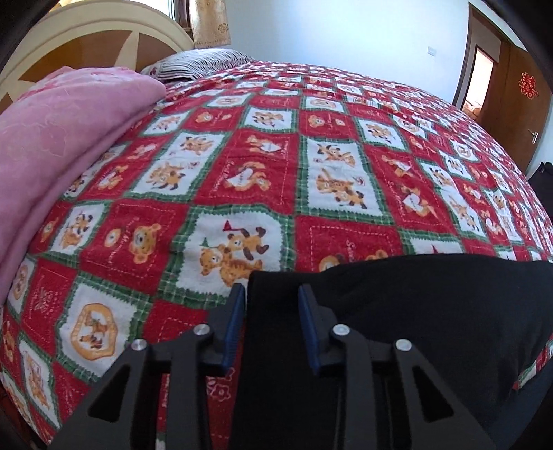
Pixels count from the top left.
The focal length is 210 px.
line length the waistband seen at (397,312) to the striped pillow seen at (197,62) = 38 in
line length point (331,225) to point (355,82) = 30 in
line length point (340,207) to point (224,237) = 4 in
